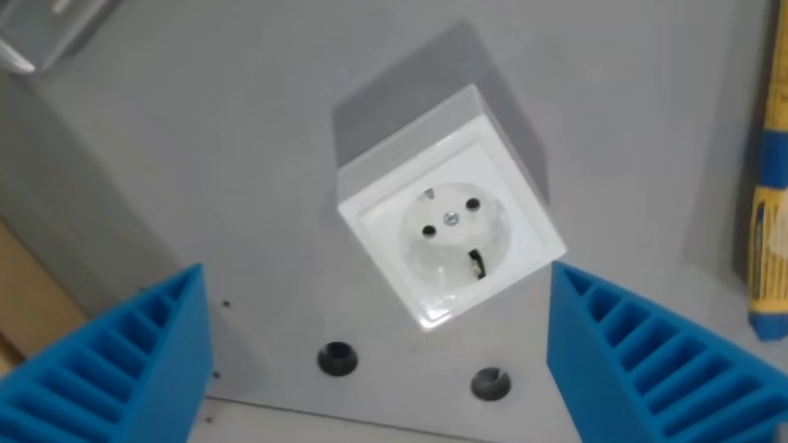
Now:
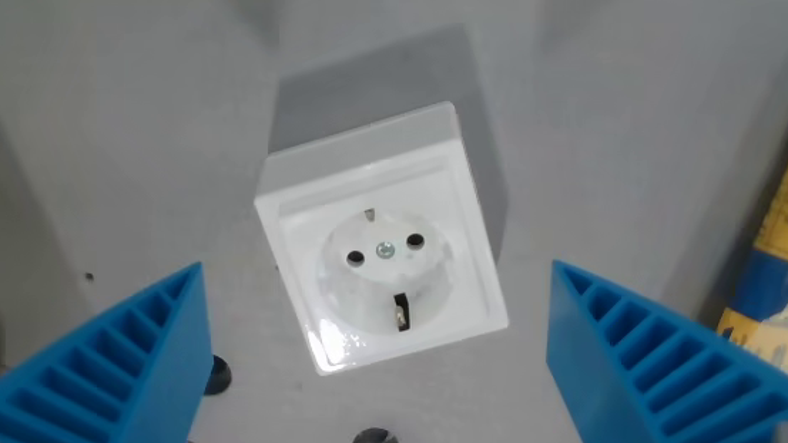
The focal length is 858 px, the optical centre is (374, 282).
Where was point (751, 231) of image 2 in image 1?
[759, 115]
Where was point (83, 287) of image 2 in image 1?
[223, 313]
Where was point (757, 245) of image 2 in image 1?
[766, 126]
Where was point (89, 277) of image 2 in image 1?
[226, 304]
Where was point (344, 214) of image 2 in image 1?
[409, 199]
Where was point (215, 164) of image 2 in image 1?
[299, 188]
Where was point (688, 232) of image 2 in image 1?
[706, 133]
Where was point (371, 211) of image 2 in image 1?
[430, 191]
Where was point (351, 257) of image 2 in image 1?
[425, 231]
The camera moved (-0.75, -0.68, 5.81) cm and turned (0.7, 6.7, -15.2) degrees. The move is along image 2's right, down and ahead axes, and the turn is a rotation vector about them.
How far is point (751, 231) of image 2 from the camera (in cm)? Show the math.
Match in image 1: (759, 115)
Lens distortion: small
Without the rotation = (759, 115) rotated by (-0.7, -6.7, 15.2) degrees = (671, 222)
Disparity in x = 671 - 751 = -80 px
Pixels from centre = 671 - 374 = 297 px
Depth = (focal length * move right - pixels from centre * move ahead) / disparity = (858 * (-0.75) - 297 * 5.81) / (-80) = (-643.5 - 1725.57) / (-80) = -2369.07 / (-80) = 29.6 cm
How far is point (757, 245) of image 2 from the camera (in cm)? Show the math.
Match in image 1: (766, 126)
Lens distortion: small
Without the rotation = (766, 126) rotated by (-0.7, -6.7, 15.2) degrees = (675, 234)
Disparity in x = 675 - 757 = -82 px
Pixels from centre = 675 - 374 = 301 px
Depth = (focal length * move right - pixels from centre * move ahead) / disparity = (858 * (-0.75) - 301 * 5.81) / (-82) = (-643.5 - 1748.81) / (-82) = -2392.31 / (-82) = 29.2 cm
